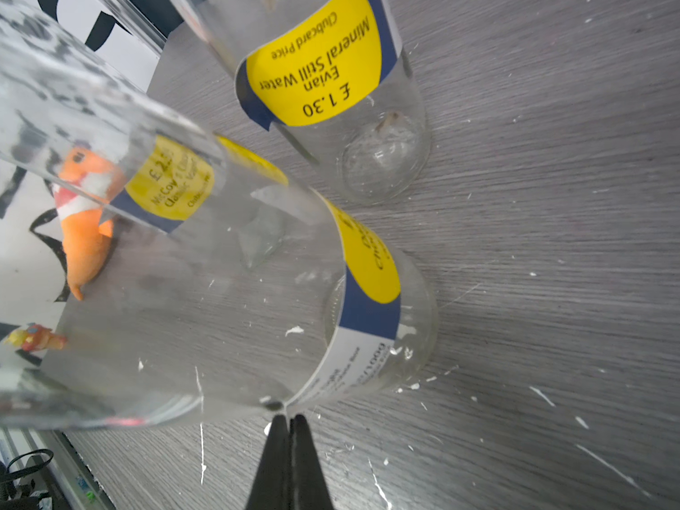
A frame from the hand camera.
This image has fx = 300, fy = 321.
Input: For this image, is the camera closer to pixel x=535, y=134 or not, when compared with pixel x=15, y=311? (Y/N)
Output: N
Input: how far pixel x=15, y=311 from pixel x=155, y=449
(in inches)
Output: Looks like 10.1 inches.
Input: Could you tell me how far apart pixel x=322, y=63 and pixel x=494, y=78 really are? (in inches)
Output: Around 5.3 inches.
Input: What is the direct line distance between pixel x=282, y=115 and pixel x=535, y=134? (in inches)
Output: Somewhere around 5.3 inches.
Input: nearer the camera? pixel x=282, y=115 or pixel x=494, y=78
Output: I'd say pixel x=282, y=115.
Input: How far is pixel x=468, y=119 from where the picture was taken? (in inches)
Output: Depth: 7.8 inches.
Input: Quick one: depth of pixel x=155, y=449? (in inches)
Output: Depth: 9.5 inches.
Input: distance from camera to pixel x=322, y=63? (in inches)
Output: Estimated at 4.4 inches.
